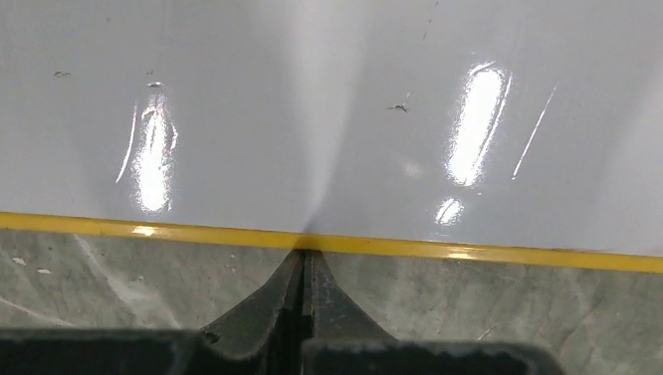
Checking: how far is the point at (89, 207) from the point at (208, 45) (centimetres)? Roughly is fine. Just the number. 7
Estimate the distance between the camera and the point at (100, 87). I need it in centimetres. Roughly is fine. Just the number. 13
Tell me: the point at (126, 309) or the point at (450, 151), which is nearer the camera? point at (450, 151)
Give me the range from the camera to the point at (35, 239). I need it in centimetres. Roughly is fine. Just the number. 15
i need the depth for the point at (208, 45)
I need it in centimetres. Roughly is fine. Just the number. 12
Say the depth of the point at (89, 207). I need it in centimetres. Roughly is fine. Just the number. 14
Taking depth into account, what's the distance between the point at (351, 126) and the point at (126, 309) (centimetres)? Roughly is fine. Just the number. 11
